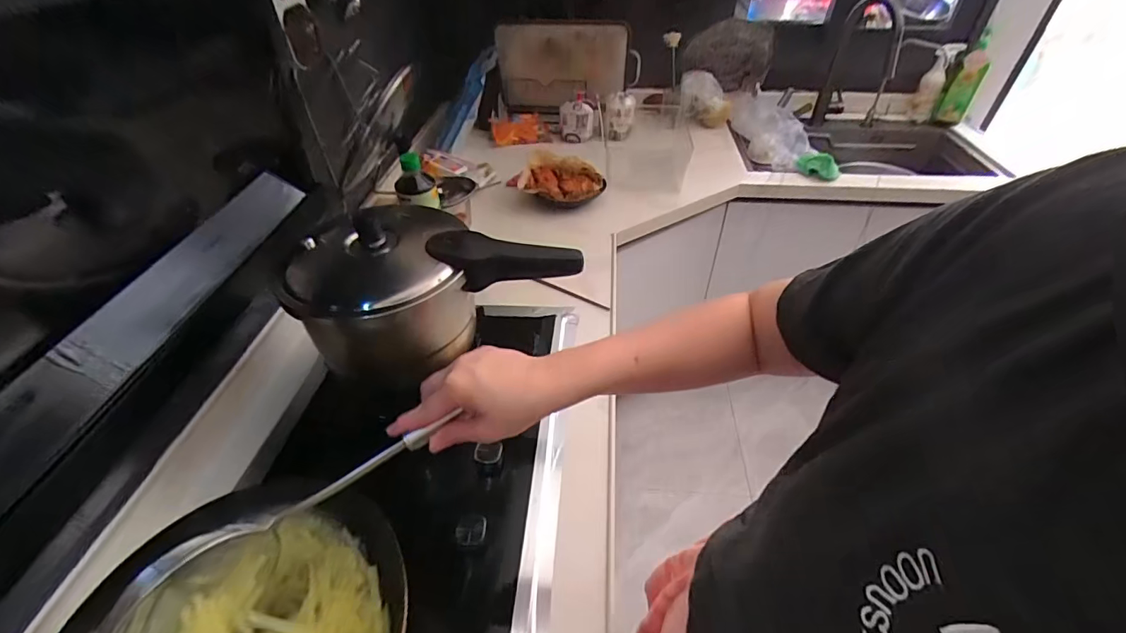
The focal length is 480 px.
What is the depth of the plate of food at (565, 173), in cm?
125.7
